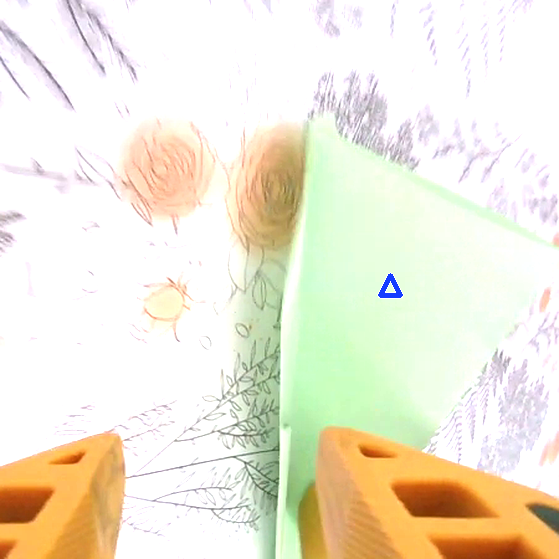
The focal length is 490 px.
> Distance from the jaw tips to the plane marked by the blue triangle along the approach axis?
about 59 millimetres
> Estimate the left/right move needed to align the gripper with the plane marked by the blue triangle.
right by 50 millimetres
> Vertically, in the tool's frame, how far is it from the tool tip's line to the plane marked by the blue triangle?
up by 7 millimetres
